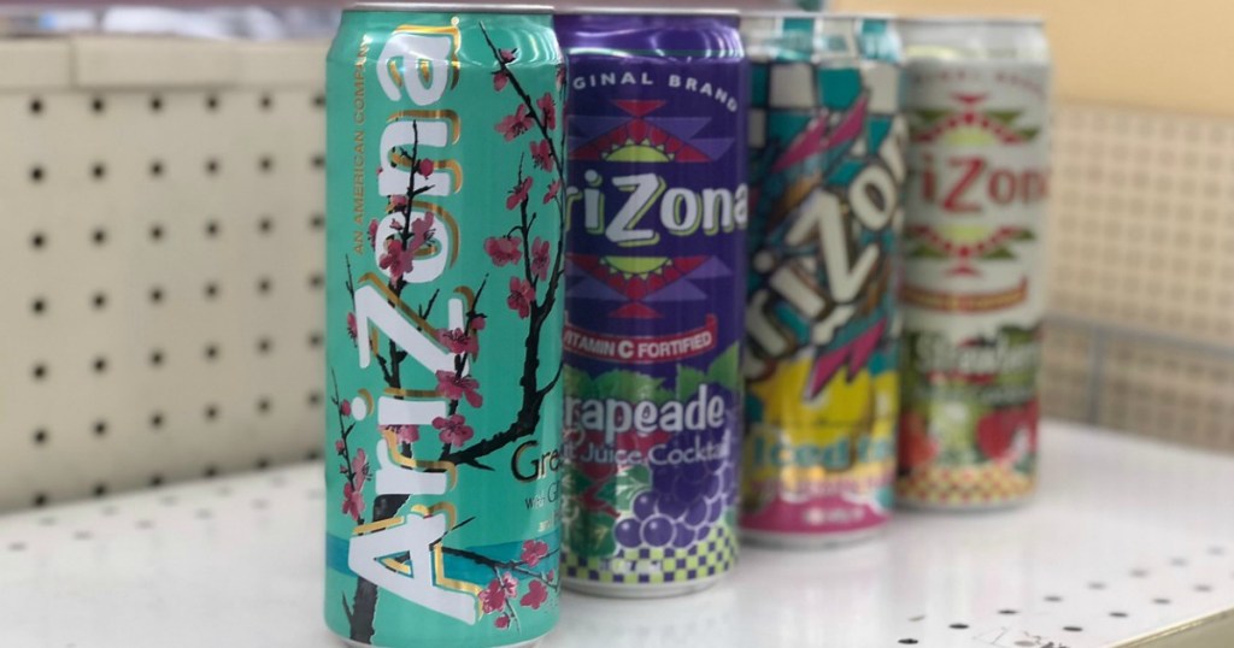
**Camera-to-purple arizona can located at 651,296 range in cm?**
I'd estimate 80.5 centimeters.

**How much does the purple arizona can located at 651,296 measure along its longest side in cm?**
Looks like 19.2 centimeters.

